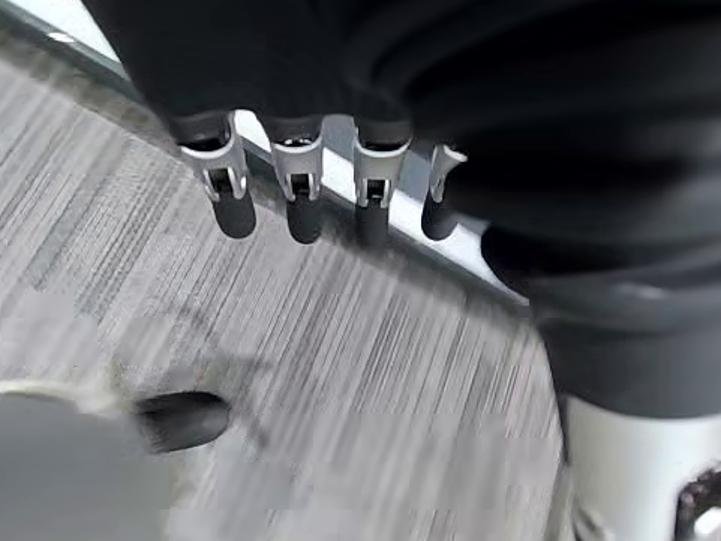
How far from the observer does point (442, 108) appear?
0.064 metres

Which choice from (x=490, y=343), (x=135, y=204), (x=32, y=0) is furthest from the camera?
(x=490, y=343)

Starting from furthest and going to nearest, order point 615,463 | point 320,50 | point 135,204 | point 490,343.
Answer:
point 490,343 > point 135,204 > point 320,50 > point 615,463

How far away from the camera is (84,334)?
567 mm

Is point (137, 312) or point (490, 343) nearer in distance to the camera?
point (137, 312)

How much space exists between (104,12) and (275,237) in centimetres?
58.8

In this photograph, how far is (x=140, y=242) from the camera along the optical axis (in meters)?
0.612

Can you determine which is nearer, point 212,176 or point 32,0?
point 212,176

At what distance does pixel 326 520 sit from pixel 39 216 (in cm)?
51.8

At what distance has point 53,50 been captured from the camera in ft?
2.055

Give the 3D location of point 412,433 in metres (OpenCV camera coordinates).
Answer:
(0.074, 0.232, 0.643)

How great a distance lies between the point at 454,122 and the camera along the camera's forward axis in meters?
0.063

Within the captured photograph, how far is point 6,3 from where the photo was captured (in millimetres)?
525

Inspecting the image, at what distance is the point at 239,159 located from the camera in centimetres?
16.0

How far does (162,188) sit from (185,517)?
0.416 m

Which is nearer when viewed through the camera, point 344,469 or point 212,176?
point 212,176

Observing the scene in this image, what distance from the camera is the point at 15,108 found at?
0.615 m

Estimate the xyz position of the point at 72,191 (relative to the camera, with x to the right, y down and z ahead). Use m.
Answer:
(-0.356, -0.096, 0.607)

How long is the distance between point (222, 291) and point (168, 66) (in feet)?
1.823

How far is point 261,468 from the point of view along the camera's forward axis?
1.891 feet

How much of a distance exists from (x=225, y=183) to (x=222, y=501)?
0.514 meters

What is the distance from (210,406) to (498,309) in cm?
44.8

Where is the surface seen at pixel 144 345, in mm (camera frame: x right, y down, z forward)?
(-266, 93, 580)
